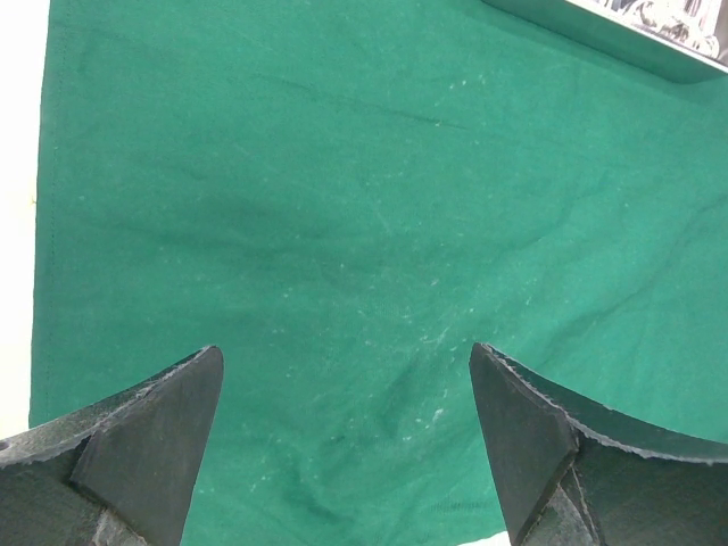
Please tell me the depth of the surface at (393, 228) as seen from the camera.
27.2 cm.
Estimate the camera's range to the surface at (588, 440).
7.2 cm.
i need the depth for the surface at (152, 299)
23.2 cm.
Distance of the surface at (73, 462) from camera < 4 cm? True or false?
False.
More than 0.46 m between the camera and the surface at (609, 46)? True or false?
False.
